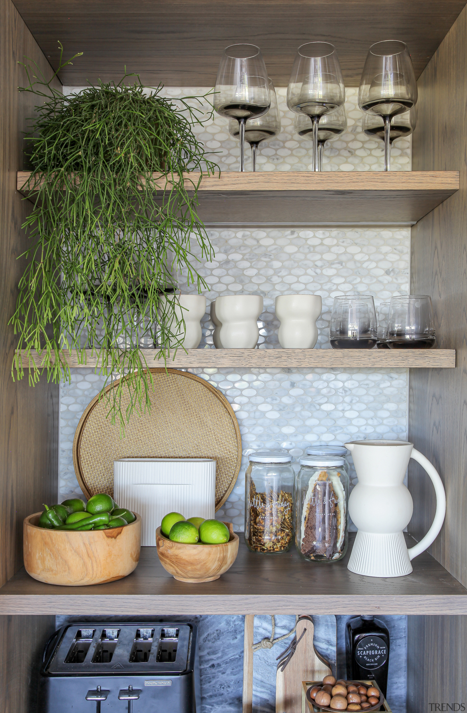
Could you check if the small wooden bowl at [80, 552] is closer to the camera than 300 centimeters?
yes
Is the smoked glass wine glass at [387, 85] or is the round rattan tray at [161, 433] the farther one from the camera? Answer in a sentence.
The round rattan tray is deeper.
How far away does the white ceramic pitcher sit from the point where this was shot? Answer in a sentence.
It's roughly 131 centimeters from the lens.
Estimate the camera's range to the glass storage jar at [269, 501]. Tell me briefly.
Maybe 141 centimeters.
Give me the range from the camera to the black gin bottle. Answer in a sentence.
The black gin bottle sits about 142 centimeters away.
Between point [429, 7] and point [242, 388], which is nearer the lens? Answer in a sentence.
Point [429, 7] is closer to the camera.
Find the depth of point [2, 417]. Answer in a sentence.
It's about 127 centimeters away.
